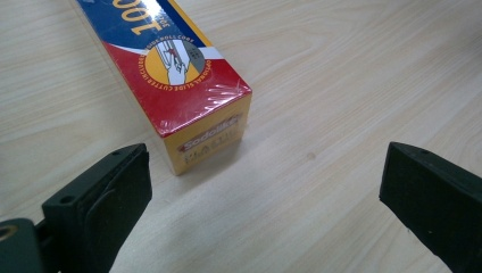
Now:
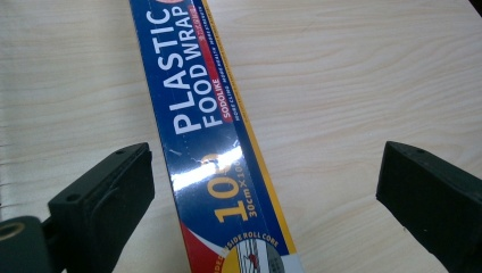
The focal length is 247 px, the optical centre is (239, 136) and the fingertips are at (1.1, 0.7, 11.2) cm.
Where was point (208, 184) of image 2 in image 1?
[122, 14]
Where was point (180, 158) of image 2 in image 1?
[94, 5]
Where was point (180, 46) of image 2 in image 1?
out of view
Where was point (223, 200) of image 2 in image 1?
[137, 22]
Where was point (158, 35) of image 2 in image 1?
out of view
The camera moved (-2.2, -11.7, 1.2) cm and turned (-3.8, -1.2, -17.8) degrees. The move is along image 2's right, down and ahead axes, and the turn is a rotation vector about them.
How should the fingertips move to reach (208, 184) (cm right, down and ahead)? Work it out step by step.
Match in image 1: (122, 14)
Lens distortion: small
Corrected for the turn = (122, 14) rotated by (3.8, 1.2, 17.8) degrees = (170, -36)
Disparity in y = -36 - 184 = -220 px
Pixels from centre = -36 - 136 = -172 px
Depth = (focal length × move down - pixels from centre × move ahead) / disparity = (247 × (-11.7) - (-172) × 1.2) / (-220) = (-2889.9 - (-206.4)) / (-220) = -2683.5 / (-220) = 12.2 cm
Right of the camera = (x - centre x) × depth / focal length = (208 - 239) × 12.2 / 247 = -1.5 cm
Down from the camera = (y - centre y) × depth / focal length = (184 - 136) × 12.2 / 247 = 2.4 cm
From the fingertips = (right, down, depth) - fingertips = (-1.5, 2.4, 12.2) - (1.1, 0.7, 11.2) = (-2.6, 1.7, 1.0) cm
Is that point where the fingertips would close? no
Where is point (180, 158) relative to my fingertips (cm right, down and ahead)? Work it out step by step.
Match in image 1: (94, 5)
Lens distortion: small
Corrected for the turn = (94, 5) rotated by (3.8, 1.2, 17.8) degrees = (145, -54)
Disparity in y = -54 - 158 = -212 px
Pixels from centre = -54 - 136 = -190 px
Depth = (focal length × move down - pixels from centre × move ahead) / disparity = (247 × (-11.7) - (-190) × 1.2) / (-212) = (-2889.9 - (-228)) / (-212) = -2661.9 / (-212) = 12.6 cm
Right of the camera = (x - centre x) × depth / focal length = (180 - 239) × 12.6 / 247 = -3.0 cm
Down from the camera = (y - centre y) × depth / focal length = (158 - 136) × 12.6 / 247 = 1.1 cm
From the fingertips = (right, down, depth) - fingertips = (-3.0, 1.1, 12.6) - (1.1, 0.7, 11.2) = (-4.1, 0.4, 1.4) cm
Is that point where the fingertips would close? maybe
